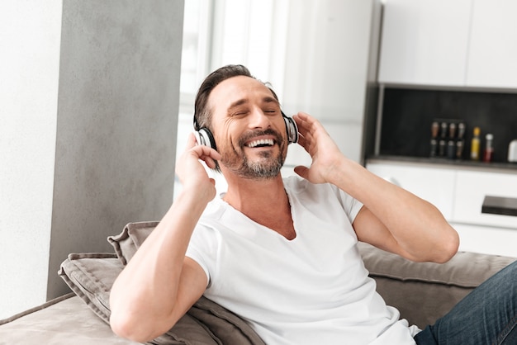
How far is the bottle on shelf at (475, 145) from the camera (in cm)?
449.2
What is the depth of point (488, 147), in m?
4.469
